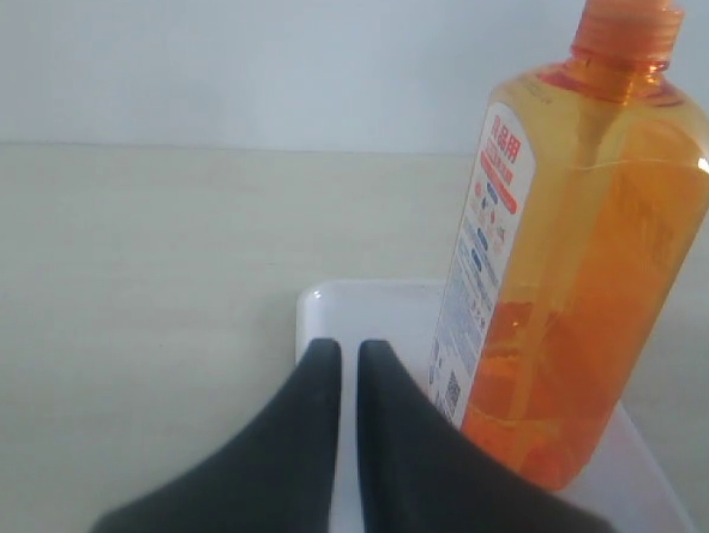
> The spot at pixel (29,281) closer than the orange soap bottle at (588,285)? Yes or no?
No.
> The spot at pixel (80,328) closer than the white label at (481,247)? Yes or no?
No.
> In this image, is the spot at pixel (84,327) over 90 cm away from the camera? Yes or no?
No.
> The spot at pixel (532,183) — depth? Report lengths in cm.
22.7 cm.
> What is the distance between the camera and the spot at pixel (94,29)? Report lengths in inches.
22.8 in.
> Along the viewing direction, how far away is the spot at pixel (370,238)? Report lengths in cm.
52.0 cm.
